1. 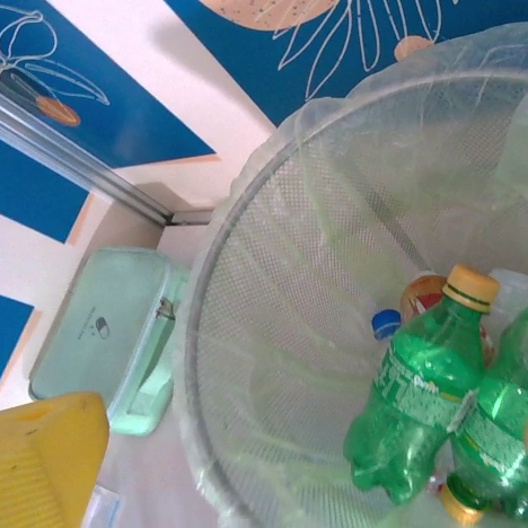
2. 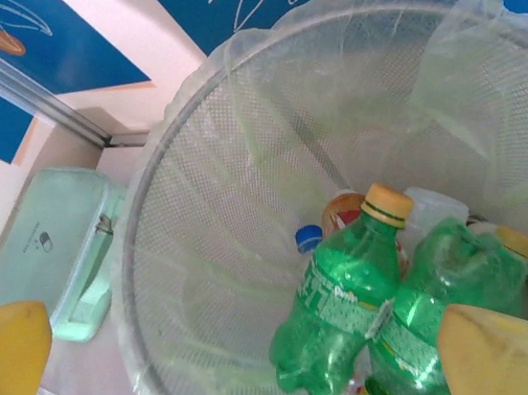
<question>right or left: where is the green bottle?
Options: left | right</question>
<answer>right</answer>
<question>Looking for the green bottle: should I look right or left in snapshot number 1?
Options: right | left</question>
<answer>right</answer>
